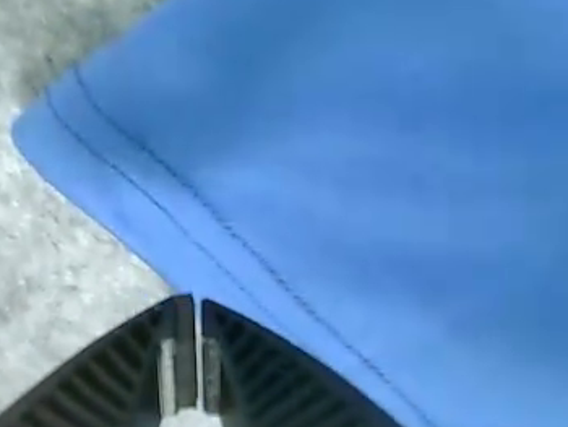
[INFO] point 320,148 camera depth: 15 centimeters
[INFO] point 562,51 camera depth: 15 centimeters
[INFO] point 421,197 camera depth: 16 centimeters
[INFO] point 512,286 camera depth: 17 centimeters
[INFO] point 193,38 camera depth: 14 centimeters
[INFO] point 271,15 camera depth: 14 centimeters
